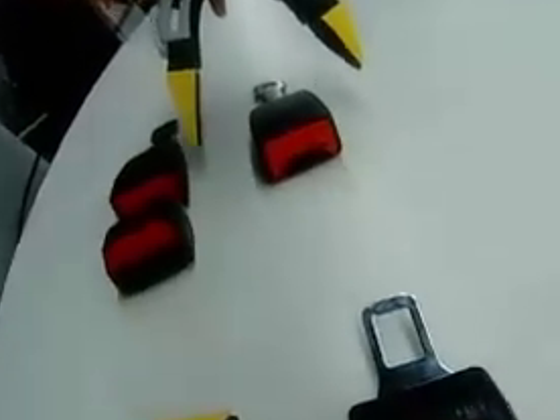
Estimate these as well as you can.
* **foreground pick, the surface at x=295, y=380 vs the surface at x=546, y=350:** the surface at x=546, y=350
* **extra camera distance the surface at x=546, y=78 compared to the surface at x=544, y=141:** 50 millimetres
* **the surface at x=483, y=179 observed depth:** 201 millimetres
* **depth reading for the surface at x=264, y=331:** 182 millimetres
* **the surface at x=530, y=297 z distance from camera:** 143 millimetres
* **distance from the surface at x=546, y=350 to the surface at x=264, y=331:** 115 millimetres
